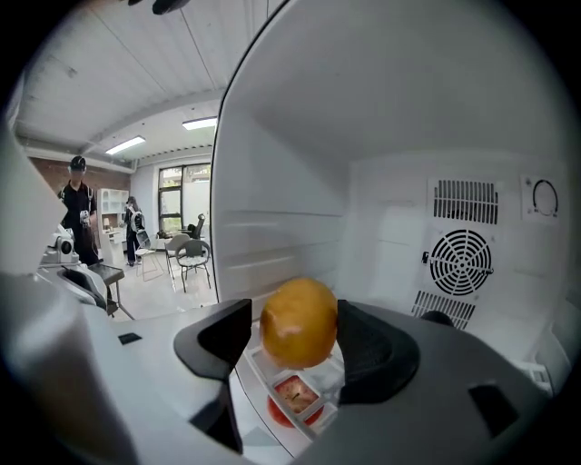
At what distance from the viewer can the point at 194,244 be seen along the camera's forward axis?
6.160 feet

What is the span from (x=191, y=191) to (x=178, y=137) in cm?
138.5

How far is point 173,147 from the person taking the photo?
250.7cm

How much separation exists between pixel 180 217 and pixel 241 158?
4.335 m

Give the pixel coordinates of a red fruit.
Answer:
(293,400)

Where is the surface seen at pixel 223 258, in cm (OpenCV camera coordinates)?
(-6.1, 2.3, 11.6)

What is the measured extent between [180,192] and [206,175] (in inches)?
36.26

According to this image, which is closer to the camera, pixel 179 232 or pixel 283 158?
pixel 283 158

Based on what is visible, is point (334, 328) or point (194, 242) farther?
point (194, 242)

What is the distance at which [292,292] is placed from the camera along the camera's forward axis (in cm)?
10.4

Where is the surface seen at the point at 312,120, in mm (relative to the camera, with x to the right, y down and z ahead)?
(21, -110, 111)

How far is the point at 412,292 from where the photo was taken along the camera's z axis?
0.471ft

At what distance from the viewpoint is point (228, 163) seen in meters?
0.106

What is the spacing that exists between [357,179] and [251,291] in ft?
0.727

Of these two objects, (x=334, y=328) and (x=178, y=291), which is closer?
(x=334, y=328)

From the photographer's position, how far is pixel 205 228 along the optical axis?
10.046 ft

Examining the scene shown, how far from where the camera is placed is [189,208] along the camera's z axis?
10.370ft

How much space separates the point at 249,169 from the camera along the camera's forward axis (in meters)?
0.118
